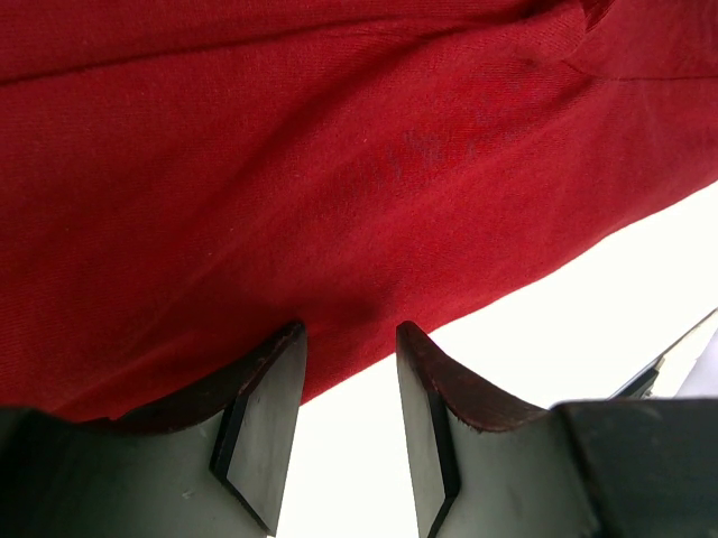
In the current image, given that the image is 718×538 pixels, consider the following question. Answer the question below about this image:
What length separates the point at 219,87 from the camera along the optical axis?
0.087m

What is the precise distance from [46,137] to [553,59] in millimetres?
140

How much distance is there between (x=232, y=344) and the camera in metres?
0.122

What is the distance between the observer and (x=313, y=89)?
0.327 ft

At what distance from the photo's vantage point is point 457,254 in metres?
0.153

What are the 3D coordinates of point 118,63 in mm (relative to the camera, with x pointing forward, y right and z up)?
(75, -42, 37)

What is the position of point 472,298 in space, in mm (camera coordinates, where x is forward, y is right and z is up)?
(172, 43, -9)

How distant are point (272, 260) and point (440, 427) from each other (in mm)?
65

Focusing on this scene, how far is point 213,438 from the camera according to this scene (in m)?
0.069

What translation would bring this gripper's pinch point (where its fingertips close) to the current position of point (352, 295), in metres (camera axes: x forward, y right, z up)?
(-0.014, 0.003, 0.010)

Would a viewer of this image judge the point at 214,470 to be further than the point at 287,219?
No

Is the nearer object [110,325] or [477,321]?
[110,325]

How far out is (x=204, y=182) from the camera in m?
0.096

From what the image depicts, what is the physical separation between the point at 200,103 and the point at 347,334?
0.083 meters

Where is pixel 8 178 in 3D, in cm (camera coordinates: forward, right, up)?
(7.5, -6.1, 1.7)

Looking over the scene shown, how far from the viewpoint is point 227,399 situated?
0.080 metres

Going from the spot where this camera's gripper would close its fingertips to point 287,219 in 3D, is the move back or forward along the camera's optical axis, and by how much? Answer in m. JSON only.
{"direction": "back", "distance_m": 0.037}

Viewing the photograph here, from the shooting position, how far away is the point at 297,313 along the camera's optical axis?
0.425 ft

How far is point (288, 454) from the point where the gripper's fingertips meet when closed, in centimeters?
4.5

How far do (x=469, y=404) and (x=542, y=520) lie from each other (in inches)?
1.48

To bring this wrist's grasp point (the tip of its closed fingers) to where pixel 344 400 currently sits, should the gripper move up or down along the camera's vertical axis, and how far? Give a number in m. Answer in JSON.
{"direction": "down", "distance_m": 0.034}

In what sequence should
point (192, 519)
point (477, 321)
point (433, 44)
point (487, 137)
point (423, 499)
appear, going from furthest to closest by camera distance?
1. point (477, 321)
2. point (487, 137)
3. point (433, 44)
4. point (423, 499)
5. point (192, 519)

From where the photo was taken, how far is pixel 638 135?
7.44 inches

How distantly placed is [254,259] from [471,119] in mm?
77

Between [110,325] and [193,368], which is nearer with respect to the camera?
[110,325]

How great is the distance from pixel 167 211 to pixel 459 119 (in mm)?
85

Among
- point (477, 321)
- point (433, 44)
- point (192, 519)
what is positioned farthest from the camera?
point (477, 321)
